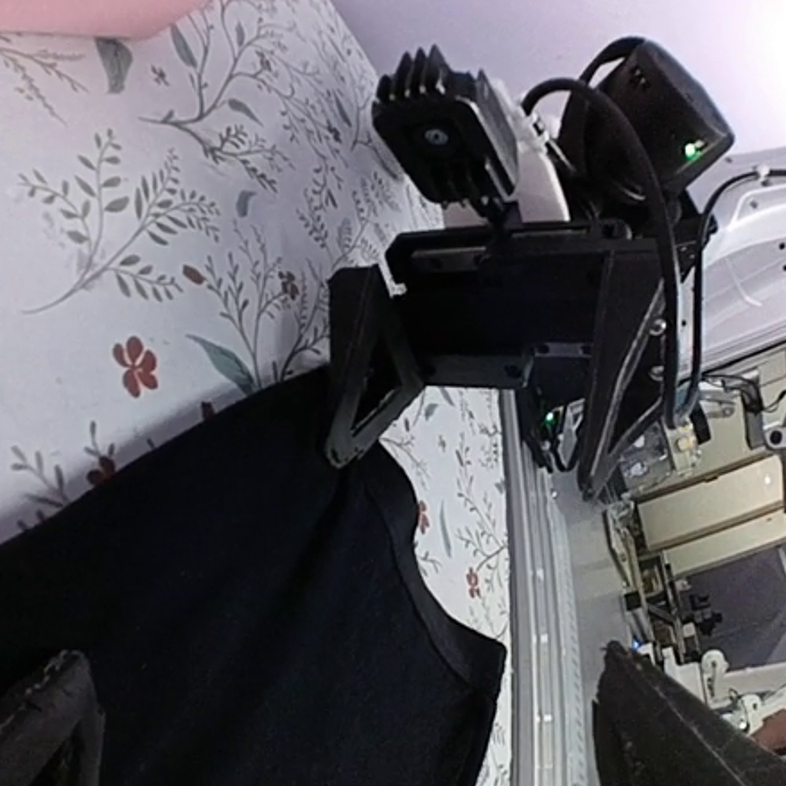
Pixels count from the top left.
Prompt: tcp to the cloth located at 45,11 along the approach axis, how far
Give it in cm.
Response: 11.3 centimetres

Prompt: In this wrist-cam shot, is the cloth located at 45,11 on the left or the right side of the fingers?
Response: left

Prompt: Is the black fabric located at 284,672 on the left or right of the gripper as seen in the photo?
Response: left

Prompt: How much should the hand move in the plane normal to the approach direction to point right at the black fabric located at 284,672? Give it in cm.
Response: left: 1.7 centimetres, down: 5.0 centimetres

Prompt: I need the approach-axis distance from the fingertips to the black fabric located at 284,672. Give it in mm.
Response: 42 millimetres

